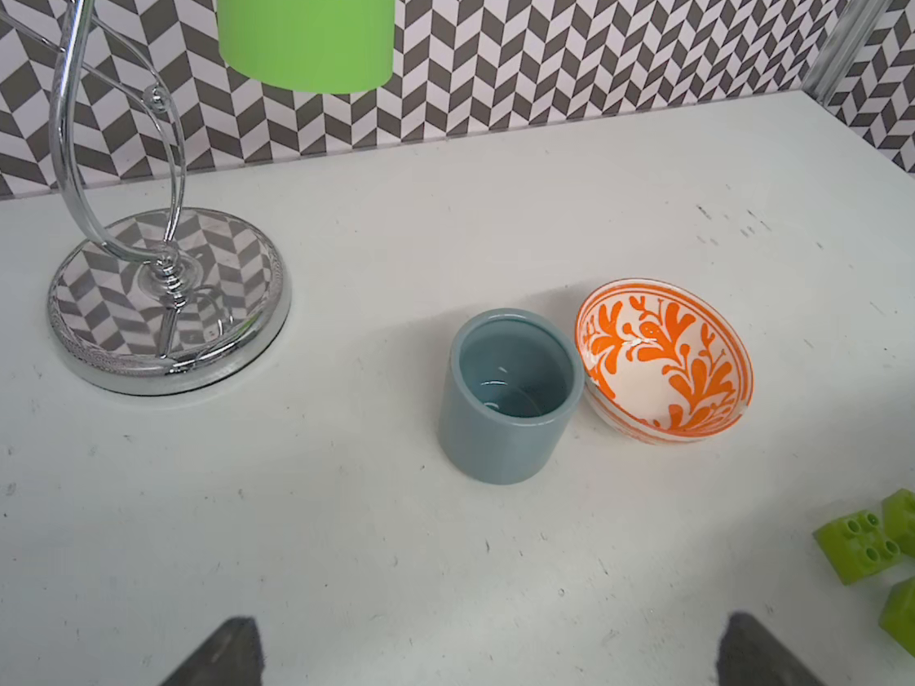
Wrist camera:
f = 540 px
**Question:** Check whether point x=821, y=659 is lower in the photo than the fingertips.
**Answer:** yes

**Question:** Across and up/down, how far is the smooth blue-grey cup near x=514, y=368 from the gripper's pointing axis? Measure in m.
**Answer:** right by 0.033 m; down by 0.095 m

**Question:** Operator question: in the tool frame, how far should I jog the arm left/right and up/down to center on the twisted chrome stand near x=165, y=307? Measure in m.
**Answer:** left by 0.194 m; down by 0.067 m

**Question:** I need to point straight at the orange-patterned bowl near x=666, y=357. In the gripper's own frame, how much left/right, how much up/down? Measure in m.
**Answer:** right by 0.144 m; down by 0.110 m

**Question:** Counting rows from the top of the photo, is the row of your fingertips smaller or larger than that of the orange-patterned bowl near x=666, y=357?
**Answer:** larger

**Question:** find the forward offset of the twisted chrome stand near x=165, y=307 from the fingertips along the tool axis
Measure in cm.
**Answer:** 26.0 cm

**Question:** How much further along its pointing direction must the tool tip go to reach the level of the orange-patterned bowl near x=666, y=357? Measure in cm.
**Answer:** 27.3 cm

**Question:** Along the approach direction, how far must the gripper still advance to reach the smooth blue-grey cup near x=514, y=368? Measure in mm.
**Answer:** 234 mm

